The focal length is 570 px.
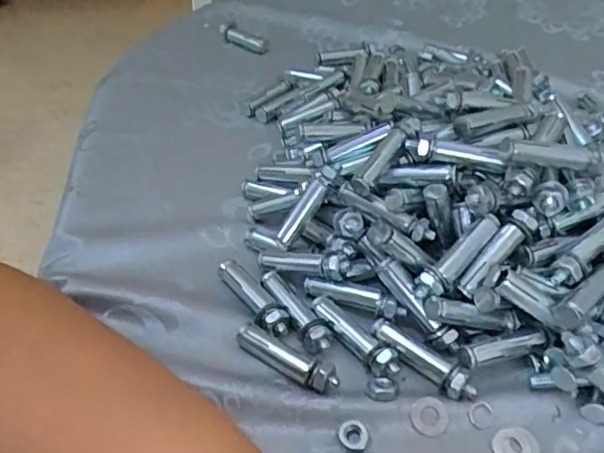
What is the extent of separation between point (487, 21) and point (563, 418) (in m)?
0.412

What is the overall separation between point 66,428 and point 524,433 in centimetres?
18.9

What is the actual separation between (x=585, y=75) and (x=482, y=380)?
31.9cm

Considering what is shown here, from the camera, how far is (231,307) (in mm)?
296

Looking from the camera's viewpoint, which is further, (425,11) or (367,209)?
(425,11)

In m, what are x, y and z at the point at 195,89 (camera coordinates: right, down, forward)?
(-0.088, -0.113, 0.468)

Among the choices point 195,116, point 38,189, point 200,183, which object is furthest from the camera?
point 38,189

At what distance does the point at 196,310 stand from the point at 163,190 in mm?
112

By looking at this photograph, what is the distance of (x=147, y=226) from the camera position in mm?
346

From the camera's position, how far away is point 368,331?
28.4cm

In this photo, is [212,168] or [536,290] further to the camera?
[212,168]

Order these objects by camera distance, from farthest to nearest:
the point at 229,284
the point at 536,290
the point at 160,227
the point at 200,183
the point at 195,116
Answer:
the point at 195,116 > the point at 200,183 > the point at 160,227 > the point at 229,284 > the point at 536,290

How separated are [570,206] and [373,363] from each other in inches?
4.90

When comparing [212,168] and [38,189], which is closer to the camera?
[212,168]

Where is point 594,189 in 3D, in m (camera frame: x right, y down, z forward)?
(0.144, -0.018, 0.282)

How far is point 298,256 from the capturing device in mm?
305

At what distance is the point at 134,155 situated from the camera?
405 millimetres

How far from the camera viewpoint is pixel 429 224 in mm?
298

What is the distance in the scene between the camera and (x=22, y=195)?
1541 mm

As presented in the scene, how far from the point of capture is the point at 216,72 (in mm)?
481

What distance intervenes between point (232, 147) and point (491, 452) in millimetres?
255

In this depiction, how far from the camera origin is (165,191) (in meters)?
0.374

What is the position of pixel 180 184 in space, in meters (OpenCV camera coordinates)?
(-0.082, -0.028, 0.380)
